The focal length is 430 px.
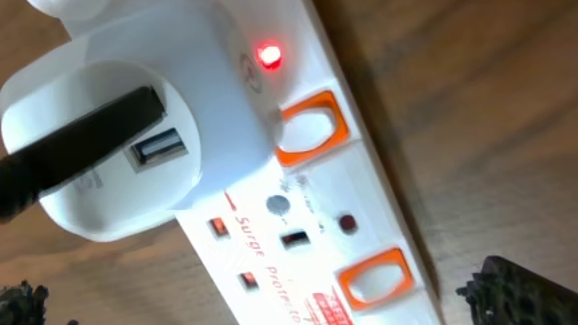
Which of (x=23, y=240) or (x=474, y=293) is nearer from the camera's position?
(x=474, y=293)

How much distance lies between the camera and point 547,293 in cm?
8.0

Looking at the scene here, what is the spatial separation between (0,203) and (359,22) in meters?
0.109

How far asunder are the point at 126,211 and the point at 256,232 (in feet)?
0.165

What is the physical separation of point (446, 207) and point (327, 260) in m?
0.046

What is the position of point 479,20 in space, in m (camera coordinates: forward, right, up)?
(0.129, 0.054, 0.041)

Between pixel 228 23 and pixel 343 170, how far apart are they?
5.9cm

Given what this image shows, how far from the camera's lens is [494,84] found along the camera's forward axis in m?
0.137

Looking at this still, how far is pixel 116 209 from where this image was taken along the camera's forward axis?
0.103 meters

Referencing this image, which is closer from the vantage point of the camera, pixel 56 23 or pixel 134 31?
pixel 134 31

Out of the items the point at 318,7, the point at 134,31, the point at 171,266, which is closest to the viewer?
the point at 134,31

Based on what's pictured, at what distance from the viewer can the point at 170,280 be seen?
0.191m

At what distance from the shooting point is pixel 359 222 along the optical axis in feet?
0.454

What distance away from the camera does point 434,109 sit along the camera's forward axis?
0.468 ft

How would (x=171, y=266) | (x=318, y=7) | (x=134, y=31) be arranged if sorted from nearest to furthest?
(x=134, y=31) < (x=318, y=7) < (x=171, y=266)

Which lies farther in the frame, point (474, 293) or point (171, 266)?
point (171, 266)

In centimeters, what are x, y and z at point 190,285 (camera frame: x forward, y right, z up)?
(19.0, -4.4, -5.5)

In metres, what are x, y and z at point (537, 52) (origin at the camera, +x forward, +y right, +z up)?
(0.132, 0.071, 0.032)

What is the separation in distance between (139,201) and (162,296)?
0.111 metres

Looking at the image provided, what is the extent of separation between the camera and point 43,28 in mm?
149

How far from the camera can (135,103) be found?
80 millimetres

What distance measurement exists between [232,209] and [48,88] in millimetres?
68

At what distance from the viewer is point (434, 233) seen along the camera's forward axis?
0.525 feet
